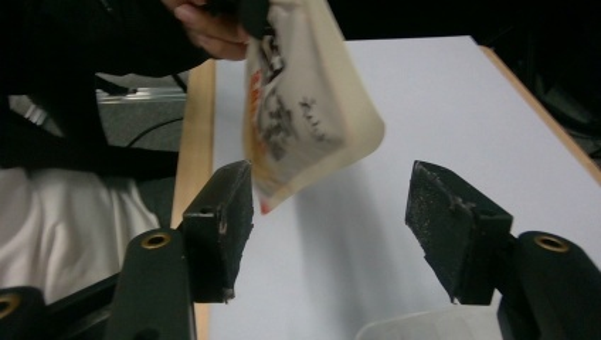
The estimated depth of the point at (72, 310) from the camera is 6 cm.
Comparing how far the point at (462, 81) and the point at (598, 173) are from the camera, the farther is the point at (462, 81).
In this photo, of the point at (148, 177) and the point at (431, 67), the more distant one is the point at (431, 67).
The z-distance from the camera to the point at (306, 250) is 34 cm.
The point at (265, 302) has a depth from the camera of 30 cm.
